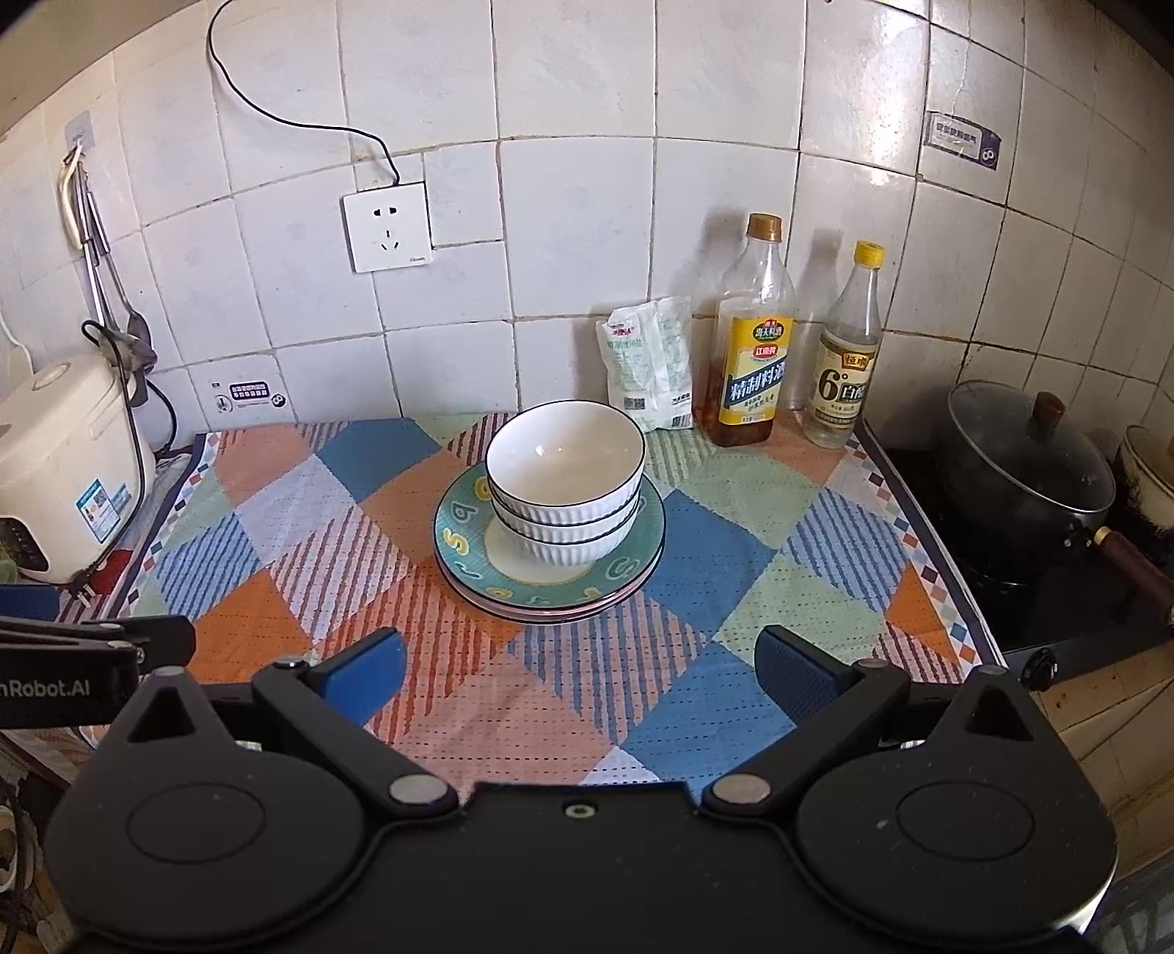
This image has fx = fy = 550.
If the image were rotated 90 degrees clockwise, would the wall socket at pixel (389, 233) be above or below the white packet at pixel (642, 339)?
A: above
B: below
A
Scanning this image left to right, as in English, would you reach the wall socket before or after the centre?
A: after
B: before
B
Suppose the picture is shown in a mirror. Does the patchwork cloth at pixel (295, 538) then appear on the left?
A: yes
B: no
B
